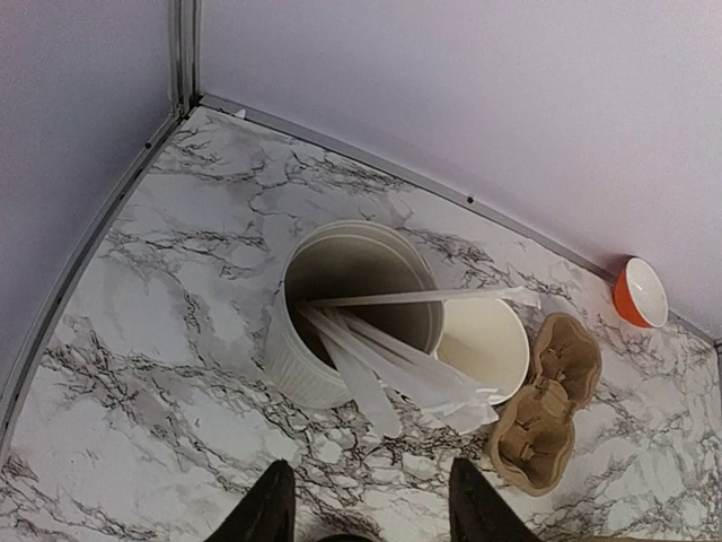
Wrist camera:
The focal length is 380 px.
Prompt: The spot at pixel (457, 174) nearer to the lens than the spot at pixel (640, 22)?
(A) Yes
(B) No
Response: B

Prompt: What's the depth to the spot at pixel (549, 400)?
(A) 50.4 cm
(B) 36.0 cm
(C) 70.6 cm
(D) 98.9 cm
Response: B

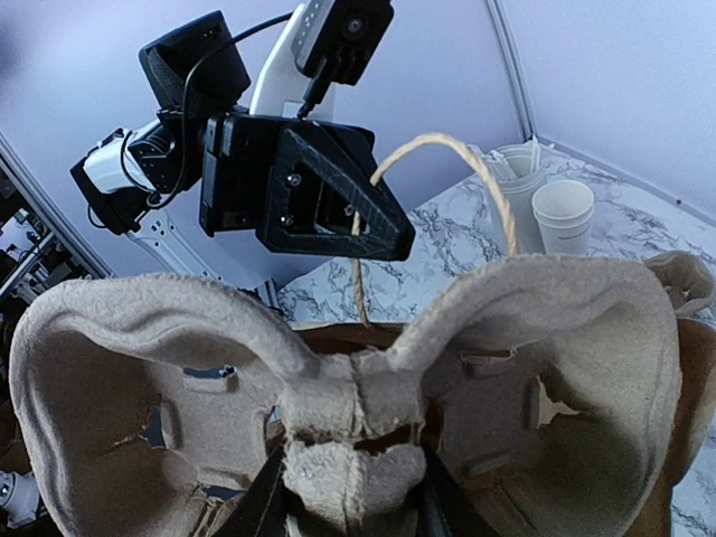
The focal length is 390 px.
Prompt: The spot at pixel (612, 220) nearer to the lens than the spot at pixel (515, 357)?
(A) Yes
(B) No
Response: B

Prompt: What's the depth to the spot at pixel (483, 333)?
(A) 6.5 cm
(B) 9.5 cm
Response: B

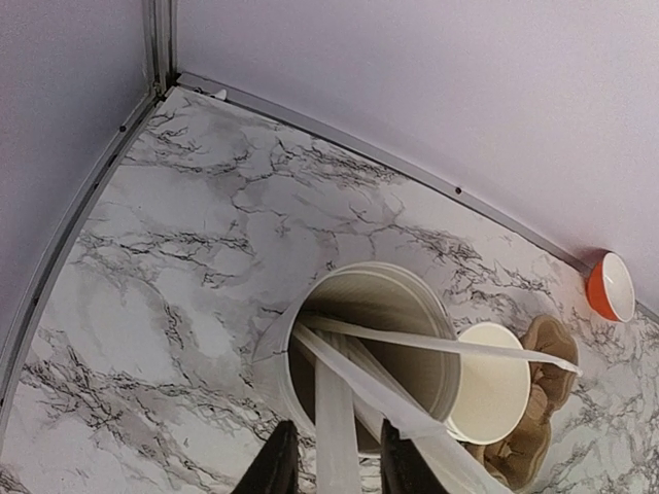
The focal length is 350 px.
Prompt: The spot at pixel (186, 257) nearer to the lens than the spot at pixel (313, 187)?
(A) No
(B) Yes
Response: B

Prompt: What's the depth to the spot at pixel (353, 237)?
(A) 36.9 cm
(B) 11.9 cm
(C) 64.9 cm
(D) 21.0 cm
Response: A

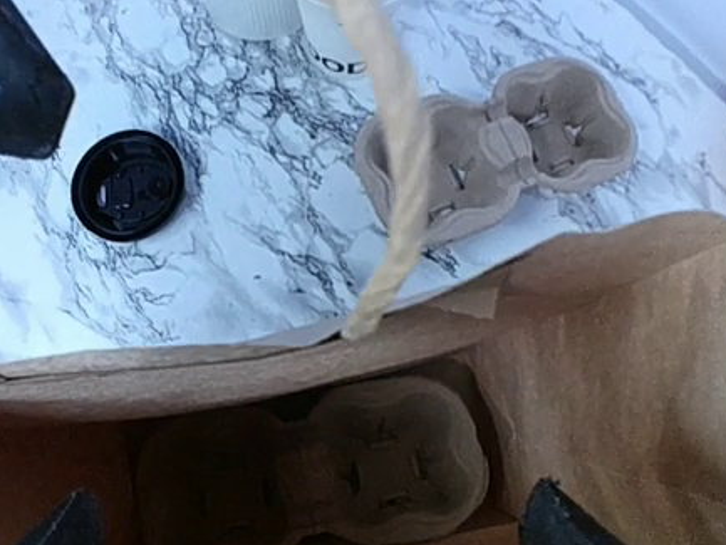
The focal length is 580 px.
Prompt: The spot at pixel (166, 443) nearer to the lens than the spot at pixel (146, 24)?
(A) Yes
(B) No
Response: A

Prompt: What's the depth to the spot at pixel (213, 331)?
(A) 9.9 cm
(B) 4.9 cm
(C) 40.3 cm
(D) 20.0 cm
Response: C

